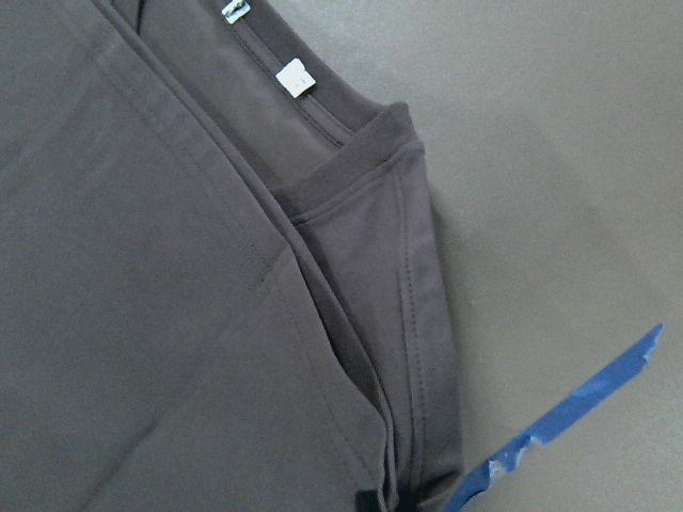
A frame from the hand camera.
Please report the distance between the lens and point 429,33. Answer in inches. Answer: Looks like 9.1 in.
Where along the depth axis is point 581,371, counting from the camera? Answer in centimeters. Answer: Roughly 21.1 cm.
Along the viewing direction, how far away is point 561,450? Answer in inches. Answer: Roughly 8.3 in from the viewpoint.
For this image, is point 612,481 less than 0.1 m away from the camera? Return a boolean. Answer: false
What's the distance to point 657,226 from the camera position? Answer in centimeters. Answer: 20.9 cm.
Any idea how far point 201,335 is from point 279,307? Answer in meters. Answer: Somewhere around 0.043 m.
